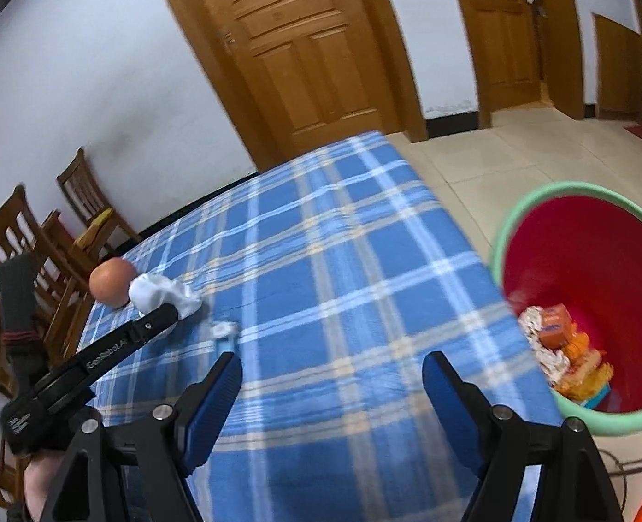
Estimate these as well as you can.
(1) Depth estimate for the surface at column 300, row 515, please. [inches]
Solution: 4.3 inches
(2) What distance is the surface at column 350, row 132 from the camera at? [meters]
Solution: 1.619 meters
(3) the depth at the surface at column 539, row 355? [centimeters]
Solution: 29.2 centimeters
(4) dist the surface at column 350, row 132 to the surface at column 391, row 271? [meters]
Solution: 1.636 meters
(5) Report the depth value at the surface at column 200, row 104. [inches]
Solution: 48.5 inches
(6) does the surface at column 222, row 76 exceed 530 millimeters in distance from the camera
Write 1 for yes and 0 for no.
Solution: 1
